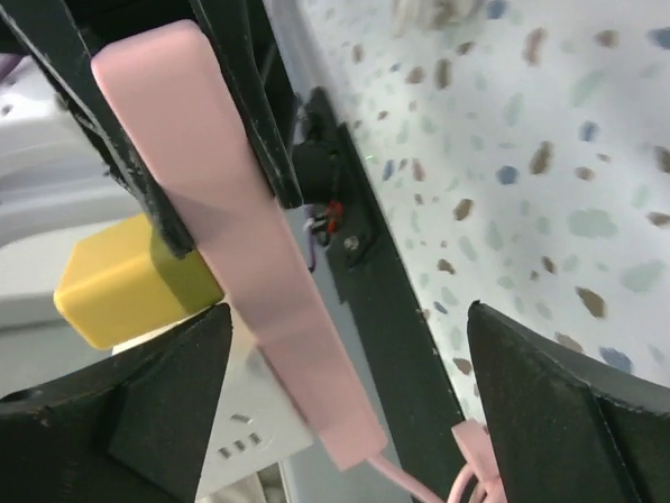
(1) 81 millimetres: is the yellow cube at (125, 281) farther than that from the camera? Yes or no?
Solution: Yes.
(2) How far into the scene is the flat pink socket bar at (244, 243), counting from the camera?
Solution: 132 millimetres.
(3) Report the depth difference of pixel (556, 16) with respect to pixel (245, 266).
Solution: 91 millimetres.
(4) In this image, is pixel (552, 199) over 470 millimetres away from the camera? Yes or no?
Solution: No.
(5) When you look at this picture and think about how far things are from the camera, which would you say is nearer, pixel (469, 179) or pixel (249, 410)?
Solution: Pixel (249, 410).
